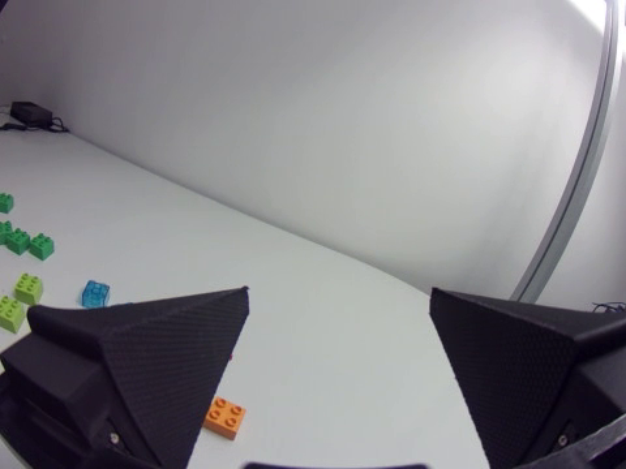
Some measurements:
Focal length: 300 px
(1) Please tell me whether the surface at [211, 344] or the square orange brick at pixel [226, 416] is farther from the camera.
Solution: Probably the square orange brick at pixel [226, 416].
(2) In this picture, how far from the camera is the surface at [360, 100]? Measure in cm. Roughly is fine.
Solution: The surface at [360, 100] sits about 71 cm away.
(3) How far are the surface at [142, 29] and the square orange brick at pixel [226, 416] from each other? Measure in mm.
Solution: Estimated: 1038 mm.
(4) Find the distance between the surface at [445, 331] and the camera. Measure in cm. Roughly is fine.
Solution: The depth is 10 cm.
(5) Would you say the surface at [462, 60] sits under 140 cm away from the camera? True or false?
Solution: true
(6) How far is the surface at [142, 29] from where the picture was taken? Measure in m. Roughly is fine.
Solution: The depth is 0.67 m.
